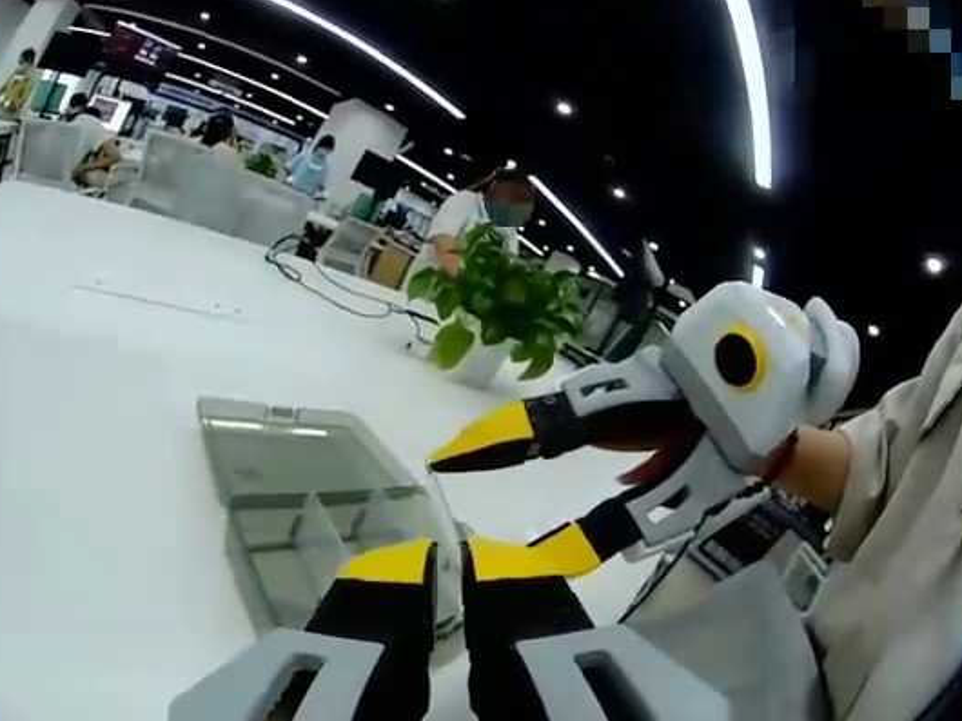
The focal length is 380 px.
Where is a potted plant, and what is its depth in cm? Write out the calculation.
Location: (503, 307)
Opposite edges: (422, 270), (556, 351)
Span in the image = √((556 - 422)² + (351 - 270)²) = 157 px
Real span ≈ 30.1 cm
Depth = focal length × real span / span in the image = 380 × 30.1 / 157 = 72.9 cm
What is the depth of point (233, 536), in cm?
16.9
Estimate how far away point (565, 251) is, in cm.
552.0
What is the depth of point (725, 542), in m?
2.201
